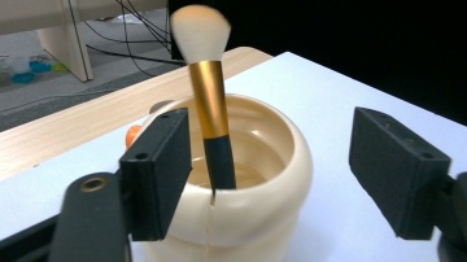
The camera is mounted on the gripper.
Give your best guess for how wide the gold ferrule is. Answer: 16 millimeters
